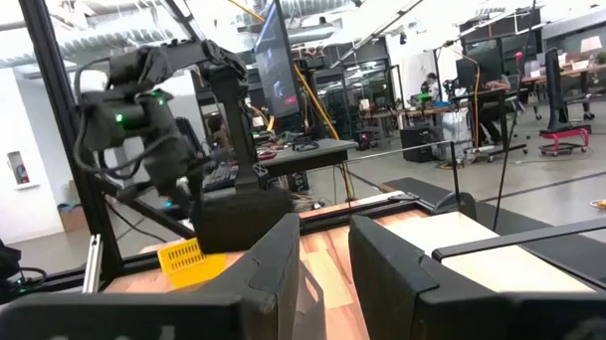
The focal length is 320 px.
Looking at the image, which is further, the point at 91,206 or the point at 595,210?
the point at 595,210

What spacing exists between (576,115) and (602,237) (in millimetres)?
2876

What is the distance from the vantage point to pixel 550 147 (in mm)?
3779

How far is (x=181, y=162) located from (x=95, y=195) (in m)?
0.354

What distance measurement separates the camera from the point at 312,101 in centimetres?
136.6

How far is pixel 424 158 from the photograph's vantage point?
439.4 centimetres

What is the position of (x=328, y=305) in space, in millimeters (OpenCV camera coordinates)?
(37, 198, 469)

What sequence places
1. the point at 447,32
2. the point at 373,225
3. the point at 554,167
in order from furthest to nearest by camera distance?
the point at 447,32
the point at 554,167
the point at 373,225

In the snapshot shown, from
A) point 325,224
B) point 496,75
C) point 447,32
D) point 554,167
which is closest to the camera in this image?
point 325,224

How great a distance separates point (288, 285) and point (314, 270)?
529 millimetres

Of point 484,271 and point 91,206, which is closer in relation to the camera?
point 484,271

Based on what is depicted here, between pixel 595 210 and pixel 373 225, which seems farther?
pixel 595 210

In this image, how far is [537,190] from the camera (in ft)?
9.391

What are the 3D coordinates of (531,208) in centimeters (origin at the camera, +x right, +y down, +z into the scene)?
(178.3, 29.8, 252.3)

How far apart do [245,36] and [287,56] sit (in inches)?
126.28

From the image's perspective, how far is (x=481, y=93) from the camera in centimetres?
360.2

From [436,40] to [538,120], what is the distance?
6.140ft

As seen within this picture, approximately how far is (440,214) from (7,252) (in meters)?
0.948

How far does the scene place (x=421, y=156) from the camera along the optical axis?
4.398 meters

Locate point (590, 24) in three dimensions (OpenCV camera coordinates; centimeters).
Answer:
(378.3, -191.7, 427.9)

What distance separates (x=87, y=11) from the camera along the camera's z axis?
354.8 cm

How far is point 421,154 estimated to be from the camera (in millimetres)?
4350

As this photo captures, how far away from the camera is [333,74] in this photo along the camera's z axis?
5.072m
